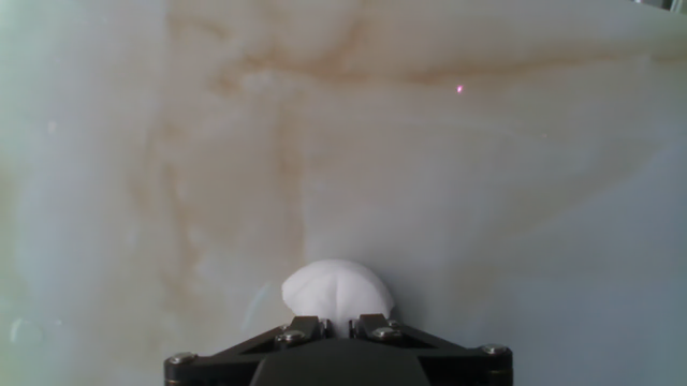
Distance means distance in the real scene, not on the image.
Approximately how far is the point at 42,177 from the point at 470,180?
0.236m

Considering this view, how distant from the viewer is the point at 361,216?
0.881ft

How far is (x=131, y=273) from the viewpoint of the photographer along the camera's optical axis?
0.878ft

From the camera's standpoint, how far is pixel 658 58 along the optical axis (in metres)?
0.269

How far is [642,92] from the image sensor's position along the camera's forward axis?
26.9 cm

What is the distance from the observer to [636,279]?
26.8cm

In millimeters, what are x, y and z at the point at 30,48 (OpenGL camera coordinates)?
(-175, 77, -268)

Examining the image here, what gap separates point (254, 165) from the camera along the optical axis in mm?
269

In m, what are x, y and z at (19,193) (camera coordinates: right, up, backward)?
(-0.180, -0.003, -0.268)

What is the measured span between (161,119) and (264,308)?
119mm

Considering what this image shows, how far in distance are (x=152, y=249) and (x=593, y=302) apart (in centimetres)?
24.4

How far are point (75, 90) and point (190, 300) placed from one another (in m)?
0.132

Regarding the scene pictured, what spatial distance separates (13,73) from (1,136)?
0.036 meters

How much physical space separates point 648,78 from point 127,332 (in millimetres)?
320

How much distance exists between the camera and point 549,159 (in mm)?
269

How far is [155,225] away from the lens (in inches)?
10.56

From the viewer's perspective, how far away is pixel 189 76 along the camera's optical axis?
26.9 cm

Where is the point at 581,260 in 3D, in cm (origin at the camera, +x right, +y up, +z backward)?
(12.9, -3.9, -26.8)
